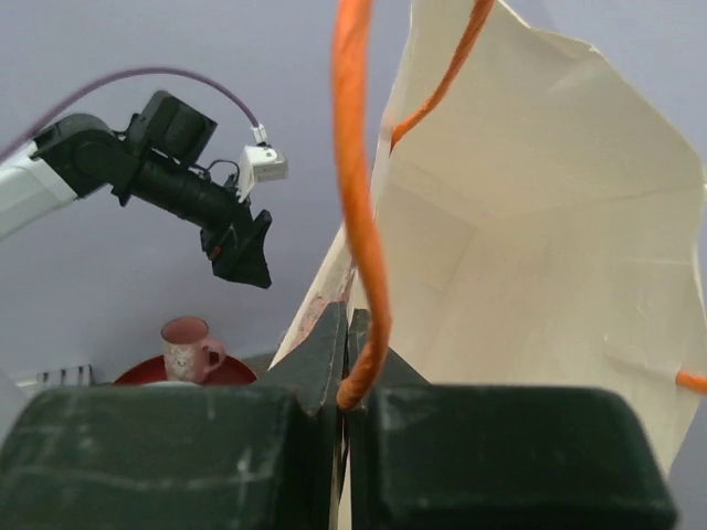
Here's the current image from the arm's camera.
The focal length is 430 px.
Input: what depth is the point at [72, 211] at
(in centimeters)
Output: 72.8 cm
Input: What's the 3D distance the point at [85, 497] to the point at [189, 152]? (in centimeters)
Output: 49.4 cm
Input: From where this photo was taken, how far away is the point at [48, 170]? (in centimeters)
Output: 40.0 cm
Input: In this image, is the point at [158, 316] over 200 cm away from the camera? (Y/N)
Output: N
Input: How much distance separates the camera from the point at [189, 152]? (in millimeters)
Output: 474 mm
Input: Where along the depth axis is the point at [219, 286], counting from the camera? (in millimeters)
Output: 931 mm
